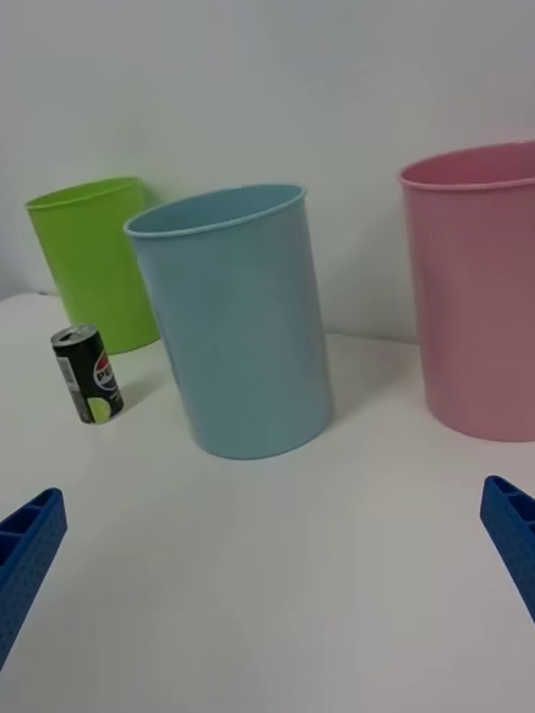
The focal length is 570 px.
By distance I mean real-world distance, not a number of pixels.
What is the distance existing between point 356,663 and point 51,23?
0.807 meters

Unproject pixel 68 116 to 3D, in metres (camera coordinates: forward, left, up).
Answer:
(0.801, 0.285, 0.345)

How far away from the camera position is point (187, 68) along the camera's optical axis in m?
0.637

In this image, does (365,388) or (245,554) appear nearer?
(245,554)

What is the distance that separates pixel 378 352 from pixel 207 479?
25.6 cm

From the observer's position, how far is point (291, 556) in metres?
0.408

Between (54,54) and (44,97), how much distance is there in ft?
0.253

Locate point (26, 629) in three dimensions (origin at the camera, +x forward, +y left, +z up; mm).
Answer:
(398, 167, -190)

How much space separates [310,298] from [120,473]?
0.241 m

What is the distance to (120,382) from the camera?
0.704 m

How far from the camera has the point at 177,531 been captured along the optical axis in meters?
0.454

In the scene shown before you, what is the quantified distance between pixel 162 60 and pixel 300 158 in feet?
0.688

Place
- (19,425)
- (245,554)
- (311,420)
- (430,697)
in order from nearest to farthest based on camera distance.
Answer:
(430,697) → (245,554) → (311,420) → (19,425)

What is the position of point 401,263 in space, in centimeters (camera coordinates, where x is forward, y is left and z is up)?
(61.0, -14.4, 10.0)

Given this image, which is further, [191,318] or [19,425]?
[19,425]

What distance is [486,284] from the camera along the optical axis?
39.0cm

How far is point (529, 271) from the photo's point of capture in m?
0.376

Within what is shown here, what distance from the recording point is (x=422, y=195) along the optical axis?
392mm

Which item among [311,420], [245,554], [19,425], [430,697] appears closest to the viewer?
[430,697]

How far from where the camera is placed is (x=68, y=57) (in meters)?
0.741

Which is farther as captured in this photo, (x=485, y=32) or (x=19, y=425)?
(x=19, y=425)

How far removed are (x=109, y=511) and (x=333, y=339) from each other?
1.120 feet

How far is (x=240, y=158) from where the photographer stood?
65.6cm
